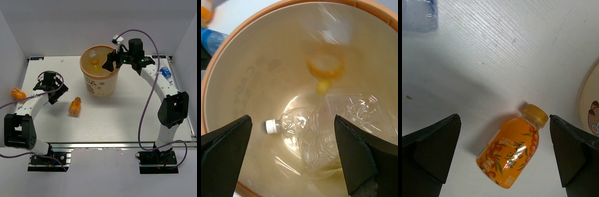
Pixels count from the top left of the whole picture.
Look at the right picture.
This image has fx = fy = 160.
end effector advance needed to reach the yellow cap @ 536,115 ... 0.050 m.
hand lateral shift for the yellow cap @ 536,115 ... Right by 0.043 m.
